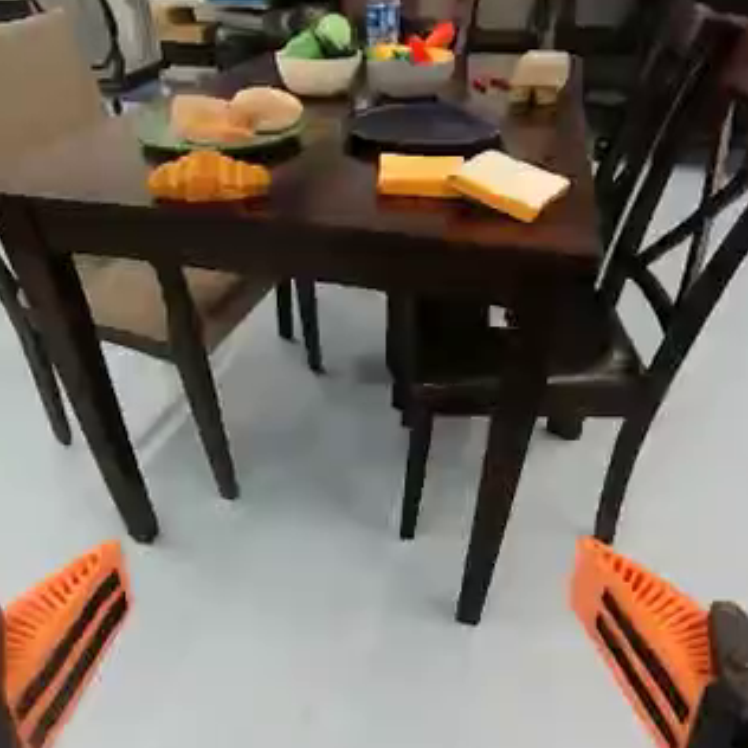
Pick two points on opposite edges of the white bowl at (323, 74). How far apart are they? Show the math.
Physical size: about 14.1 cm
Endpoints: (280, 74), (356, 74)
Size in pixels = 356 - 280 = 76 px
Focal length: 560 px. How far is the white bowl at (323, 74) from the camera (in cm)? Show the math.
Distance = focal length * physical size / size in pixels = 560 * 14.1 / 76 = 103.9 cm
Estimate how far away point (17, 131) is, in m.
1.071
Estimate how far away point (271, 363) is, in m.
1.617
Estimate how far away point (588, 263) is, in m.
0.556
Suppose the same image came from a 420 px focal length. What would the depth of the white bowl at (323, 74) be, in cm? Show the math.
Distance = focal length * physical size / size in pixels = 420 * 14.1 / 76 = 77.9 cm
